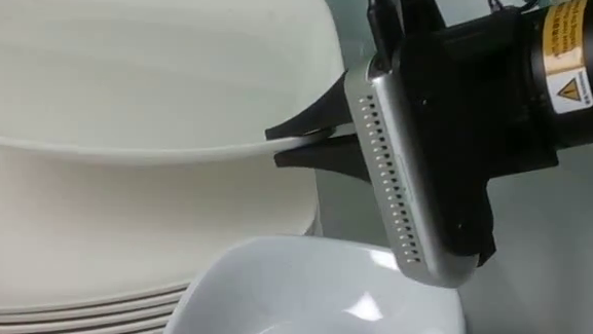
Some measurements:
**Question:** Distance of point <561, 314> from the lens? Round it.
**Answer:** 48 centimetres.

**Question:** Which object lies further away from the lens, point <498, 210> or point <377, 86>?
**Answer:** Point <498, 210>.

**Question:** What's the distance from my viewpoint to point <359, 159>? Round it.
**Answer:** 41 centimetres.

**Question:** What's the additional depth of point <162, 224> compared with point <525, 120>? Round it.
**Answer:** 18 centimetres.

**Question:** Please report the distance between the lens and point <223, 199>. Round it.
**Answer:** 54 centimetres.

